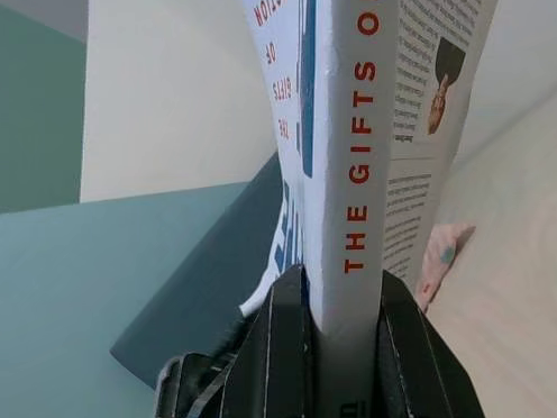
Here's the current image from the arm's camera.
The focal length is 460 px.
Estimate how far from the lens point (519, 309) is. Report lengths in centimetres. ~56.9 centimetres
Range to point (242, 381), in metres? ~0.067 metres
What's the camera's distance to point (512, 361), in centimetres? ~51.1 centimetres
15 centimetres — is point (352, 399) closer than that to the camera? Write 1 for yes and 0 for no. 1
